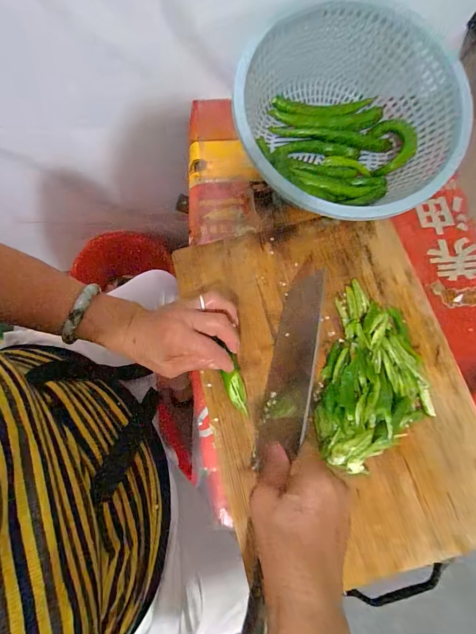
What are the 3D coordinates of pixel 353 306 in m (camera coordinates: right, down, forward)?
(0.137, -0.015, 0.422)

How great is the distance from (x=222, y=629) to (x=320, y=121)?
722 mm

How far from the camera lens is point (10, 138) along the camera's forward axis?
1.888ft

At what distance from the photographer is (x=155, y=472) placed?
1.235 ft

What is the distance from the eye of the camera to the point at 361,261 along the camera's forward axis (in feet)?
1.460

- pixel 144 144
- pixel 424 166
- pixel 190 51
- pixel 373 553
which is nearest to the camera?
pixel 373 553

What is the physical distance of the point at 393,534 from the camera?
0.360 metres

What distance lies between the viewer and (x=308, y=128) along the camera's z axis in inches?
18.97

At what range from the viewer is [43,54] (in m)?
0.464

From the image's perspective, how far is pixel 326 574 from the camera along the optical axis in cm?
22.9

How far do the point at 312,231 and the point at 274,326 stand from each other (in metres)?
0.144

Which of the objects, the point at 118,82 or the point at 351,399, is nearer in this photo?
the point at 351,399

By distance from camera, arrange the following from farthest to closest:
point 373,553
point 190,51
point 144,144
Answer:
point 144,144 → point 190,51 → point 373,553

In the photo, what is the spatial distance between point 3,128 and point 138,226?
1.190 ft

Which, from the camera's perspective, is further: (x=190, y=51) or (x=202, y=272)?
(x=190, y=51)

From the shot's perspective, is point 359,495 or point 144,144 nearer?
point 359,495

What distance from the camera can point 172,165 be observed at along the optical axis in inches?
27.87

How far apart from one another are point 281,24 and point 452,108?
237 mm

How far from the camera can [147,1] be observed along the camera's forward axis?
41.4cm

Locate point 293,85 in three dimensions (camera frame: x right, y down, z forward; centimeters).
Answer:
(7.8, -34.2, 48.8)

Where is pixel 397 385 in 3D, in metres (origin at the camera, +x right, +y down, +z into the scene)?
(0.171, 0.073, 0.388)

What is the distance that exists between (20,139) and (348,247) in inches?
24.68

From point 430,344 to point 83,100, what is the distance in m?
0.659
